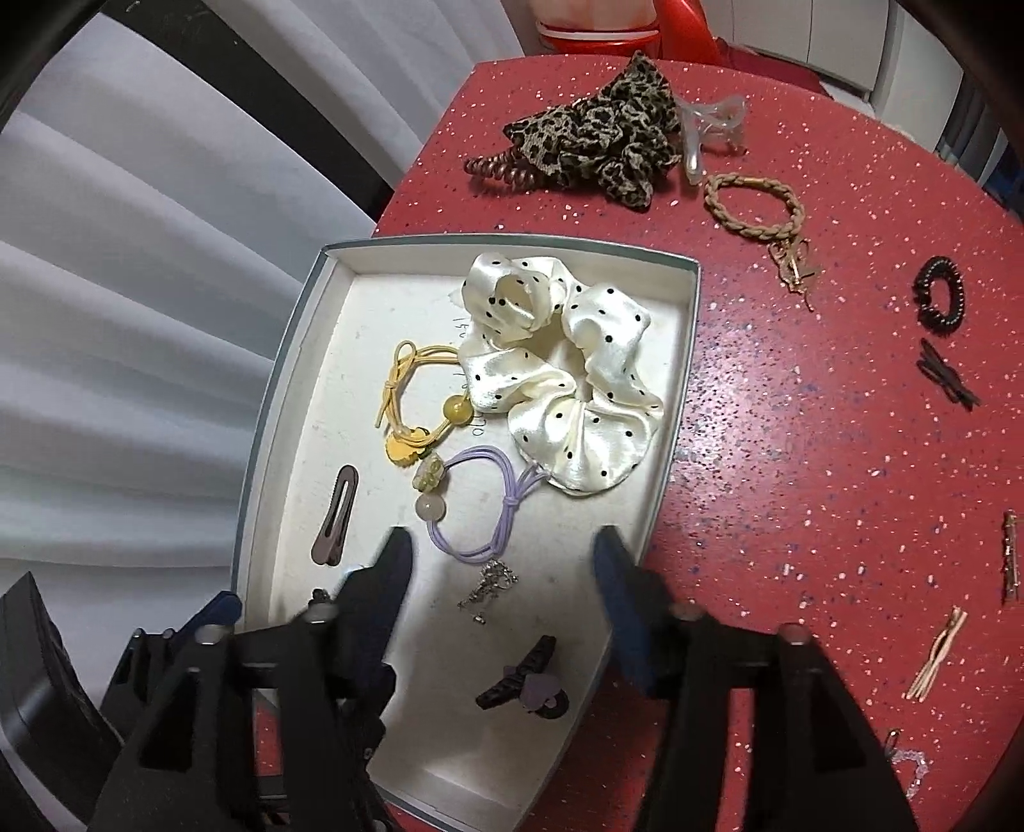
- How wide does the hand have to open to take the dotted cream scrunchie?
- 8.5 centimeters
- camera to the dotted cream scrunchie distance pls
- 14.7 centimeters
